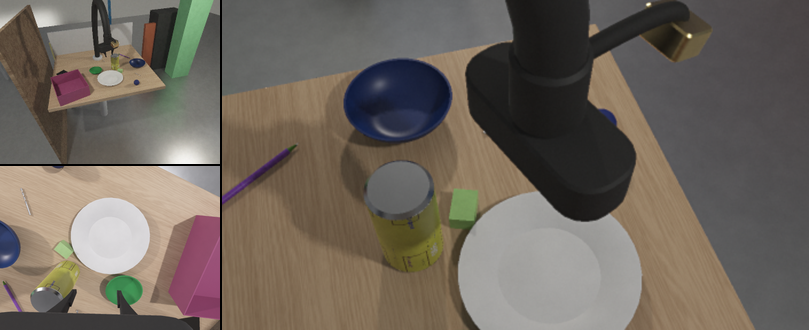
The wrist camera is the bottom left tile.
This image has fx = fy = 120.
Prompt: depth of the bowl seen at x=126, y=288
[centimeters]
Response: That's 35.0 cm.

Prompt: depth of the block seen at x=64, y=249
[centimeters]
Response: That's 29.5 cm.

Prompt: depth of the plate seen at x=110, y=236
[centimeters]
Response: That's 29.8 cm.

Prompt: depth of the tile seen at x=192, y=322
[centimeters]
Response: That's 38.9 cm.

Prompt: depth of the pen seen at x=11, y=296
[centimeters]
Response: That's 36.6 cm.

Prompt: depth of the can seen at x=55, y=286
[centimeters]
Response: That's 22.5 cm.

